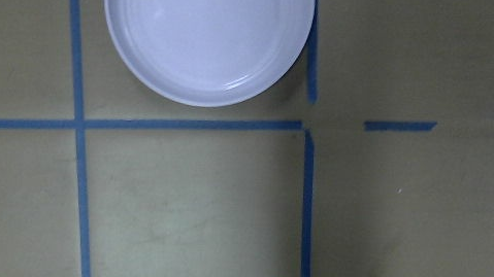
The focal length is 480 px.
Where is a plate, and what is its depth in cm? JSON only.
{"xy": [208, 15], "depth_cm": 47.8}
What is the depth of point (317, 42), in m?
0.483
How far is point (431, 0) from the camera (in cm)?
47.4
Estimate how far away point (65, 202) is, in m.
0.514
